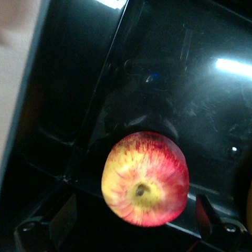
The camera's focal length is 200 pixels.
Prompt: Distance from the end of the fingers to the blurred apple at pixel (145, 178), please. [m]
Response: 0.033

